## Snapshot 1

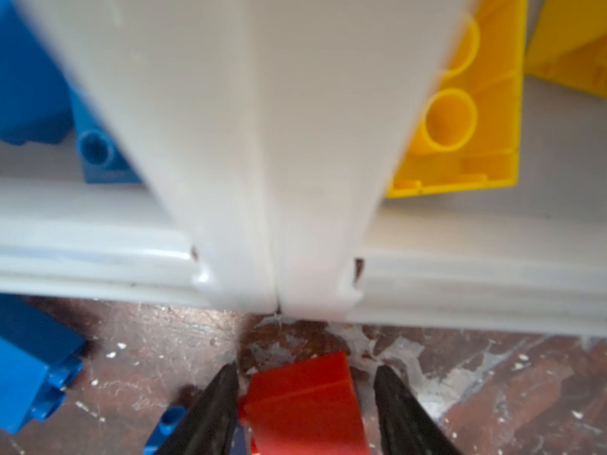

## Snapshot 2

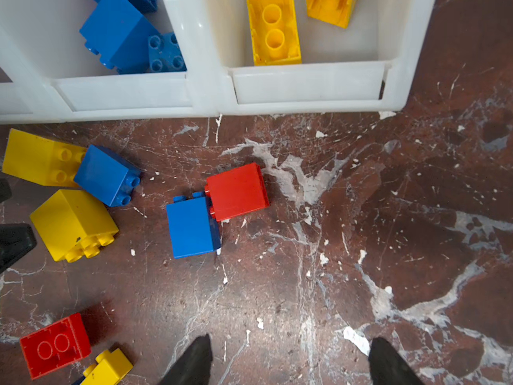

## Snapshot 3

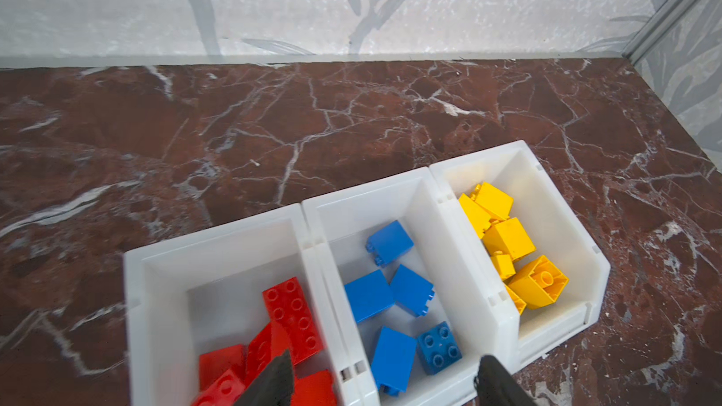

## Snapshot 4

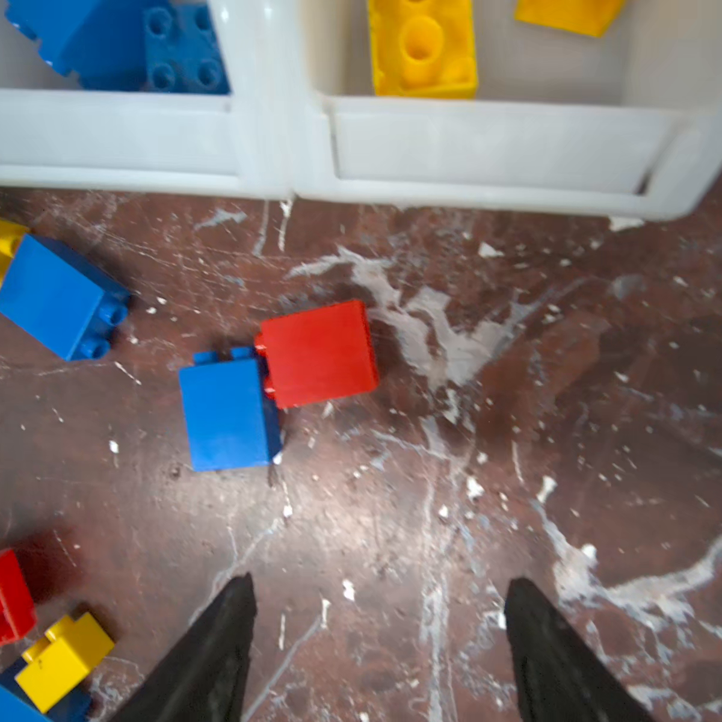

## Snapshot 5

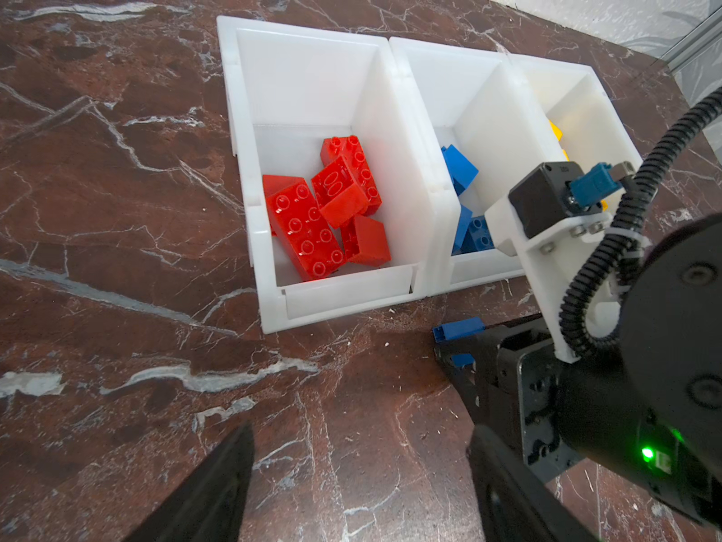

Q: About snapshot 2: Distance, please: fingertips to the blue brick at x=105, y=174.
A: roughly 0.191 m
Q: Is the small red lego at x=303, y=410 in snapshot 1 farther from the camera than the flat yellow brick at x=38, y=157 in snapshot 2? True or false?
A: false
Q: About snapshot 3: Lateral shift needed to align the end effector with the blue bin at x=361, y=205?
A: left: 0.019 m
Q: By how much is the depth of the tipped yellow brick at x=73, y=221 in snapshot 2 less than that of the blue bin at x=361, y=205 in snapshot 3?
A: 0.081 m
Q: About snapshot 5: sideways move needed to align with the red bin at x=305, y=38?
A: left: 0.035 m
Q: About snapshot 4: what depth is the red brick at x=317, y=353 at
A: roughly 0.150 m
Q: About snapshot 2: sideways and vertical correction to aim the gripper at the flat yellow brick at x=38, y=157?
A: left: 0.181 m, up: 0.024 m
